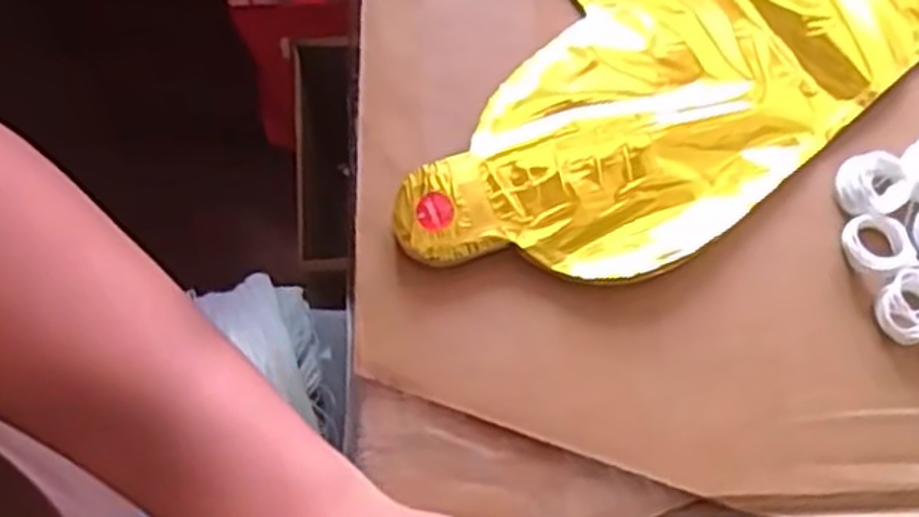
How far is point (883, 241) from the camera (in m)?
0.371
